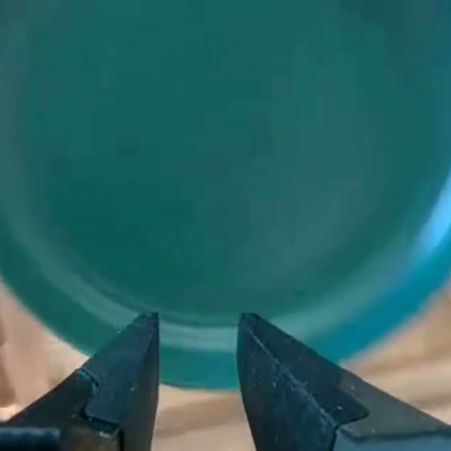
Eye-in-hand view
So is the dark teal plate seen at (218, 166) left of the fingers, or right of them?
right

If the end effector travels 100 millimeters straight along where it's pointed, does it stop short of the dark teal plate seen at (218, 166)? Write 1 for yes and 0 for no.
0

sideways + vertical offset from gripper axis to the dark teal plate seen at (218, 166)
right: 11 millimeters and up: 27 millimeters

